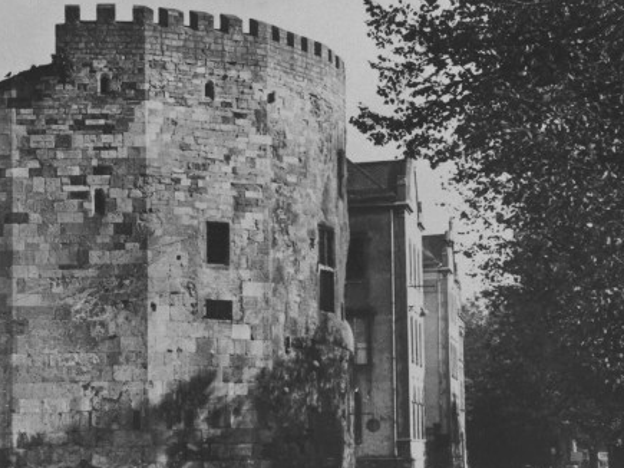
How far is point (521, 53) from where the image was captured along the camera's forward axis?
12.7 meters

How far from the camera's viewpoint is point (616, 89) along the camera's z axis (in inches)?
509

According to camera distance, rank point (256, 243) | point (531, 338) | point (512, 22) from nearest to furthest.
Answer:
point (512, 22), point (531, 338), point (256, 243)

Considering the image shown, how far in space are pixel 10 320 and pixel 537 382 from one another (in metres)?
12.8

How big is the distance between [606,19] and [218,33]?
25021mm

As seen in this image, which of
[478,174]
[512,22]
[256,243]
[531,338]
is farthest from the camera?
[256,243]

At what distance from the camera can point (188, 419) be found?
34714mm

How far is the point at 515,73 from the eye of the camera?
13.2 m

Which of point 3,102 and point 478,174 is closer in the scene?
point 478,174

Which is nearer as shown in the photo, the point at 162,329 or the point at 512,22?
the point at 512,22

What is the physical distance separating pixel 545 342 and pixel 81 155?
11884 millimetres

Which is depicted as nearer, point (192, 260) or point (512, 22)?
point (512, 22)

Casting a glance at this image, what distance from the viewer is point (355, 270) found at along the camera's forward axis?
5926cm

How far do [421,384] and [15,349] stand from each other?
33.5 meters

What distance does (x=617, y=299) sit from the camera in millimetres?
16559

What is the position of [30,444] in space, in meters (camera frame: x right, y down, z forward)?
(-6.32, 4.73, 33.78)

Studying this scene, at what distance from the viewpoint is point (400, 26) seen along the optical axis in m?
17.1

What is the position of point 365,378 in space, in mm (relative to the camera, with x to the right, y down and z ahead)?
(2046, 5563, 58396)

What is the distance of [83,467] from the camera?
33783 millimetres

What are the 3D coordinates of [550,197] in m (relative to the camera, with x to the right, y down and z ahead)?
(2.38, -0.37, 15.23)

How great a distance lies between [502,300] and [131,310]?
8875mm

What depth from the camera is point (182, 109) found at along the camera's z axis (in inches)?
1405

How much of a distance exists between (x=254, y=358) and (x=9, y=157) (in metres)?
7.44
